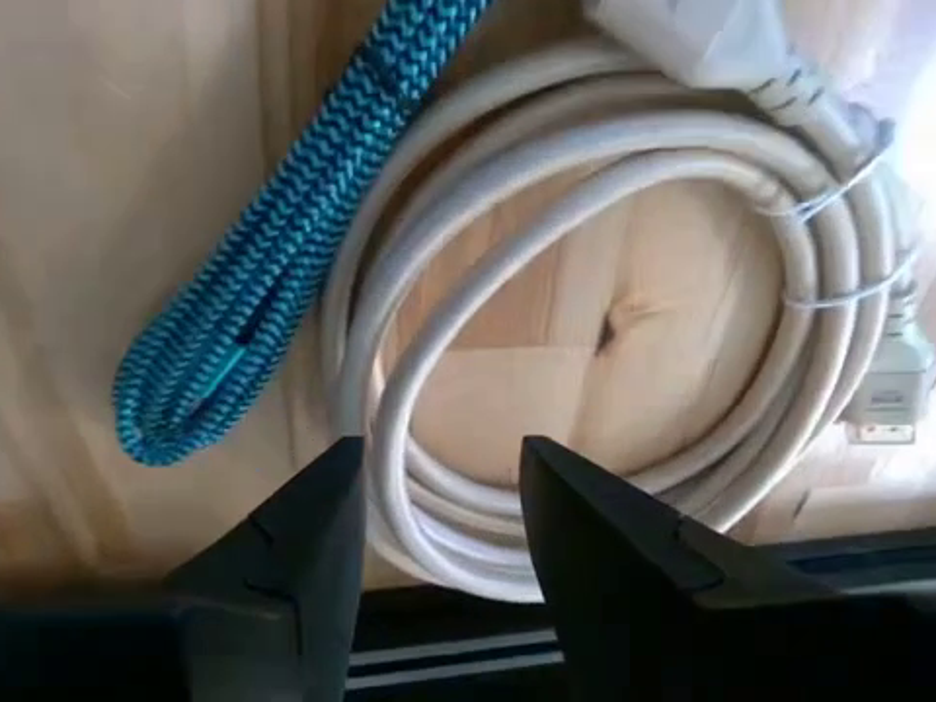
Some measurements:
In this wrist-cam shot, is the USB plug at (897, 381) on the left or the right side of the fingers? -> Right.
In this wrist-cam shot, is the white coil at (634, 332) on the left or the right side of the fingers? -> Right.
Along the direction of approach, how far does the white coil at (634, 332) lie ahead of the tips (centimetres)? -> Approximately 6.4 cm.
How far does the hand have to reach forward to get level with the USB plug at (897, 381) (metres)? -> Approximately 0.063 m.
